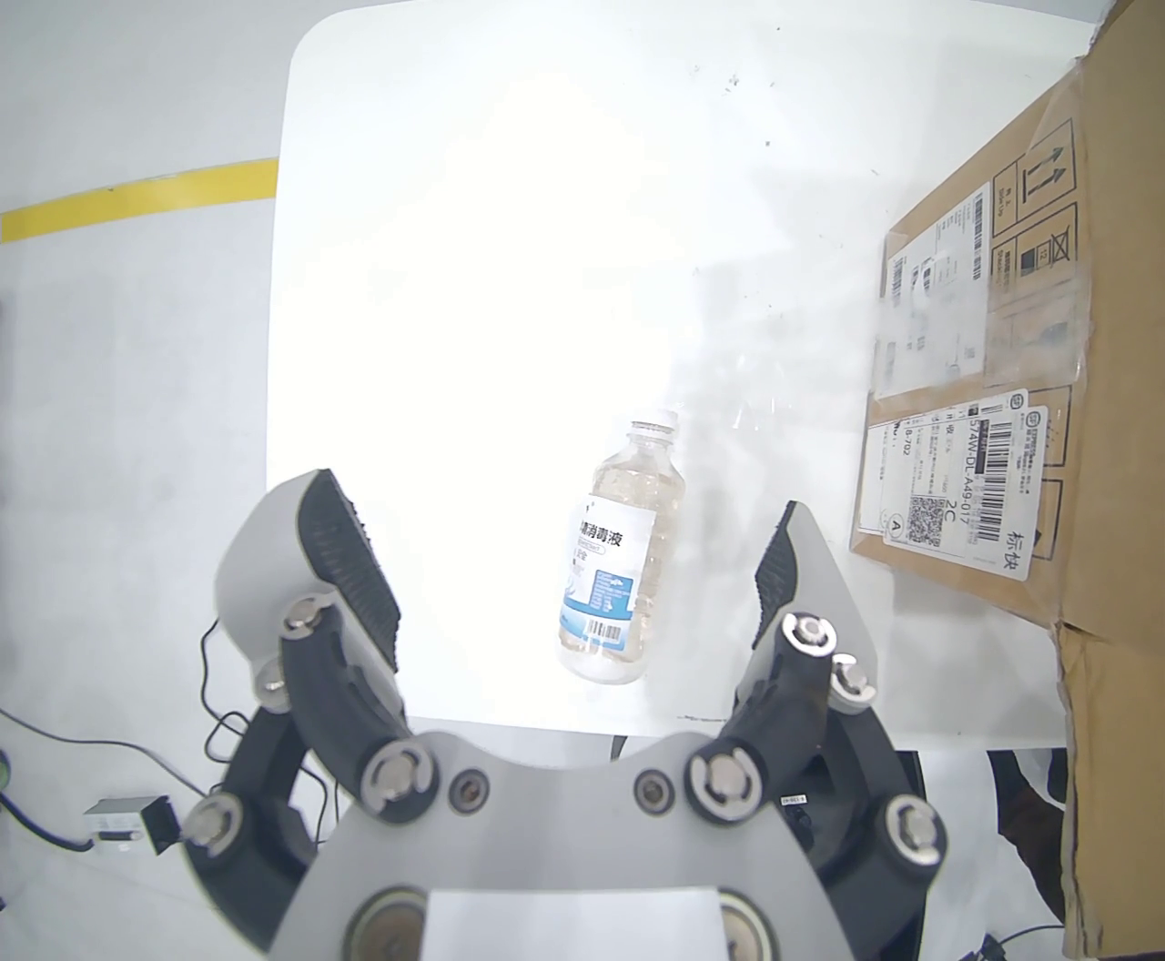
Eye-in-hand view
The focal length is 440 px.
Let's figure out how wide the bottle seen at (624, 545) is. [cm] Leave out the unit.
5.9
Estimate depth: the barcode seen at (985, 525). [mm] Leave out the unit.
191
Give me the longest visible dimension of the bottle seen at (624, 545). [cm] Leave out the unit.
17.9
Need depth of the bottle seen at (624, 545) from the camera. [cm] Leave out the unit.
26.6
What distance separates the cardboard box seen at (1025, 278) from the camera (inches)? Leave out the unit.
6.9
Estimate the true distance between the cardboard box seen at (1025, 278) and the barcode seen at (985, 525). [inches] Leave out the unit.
4.4
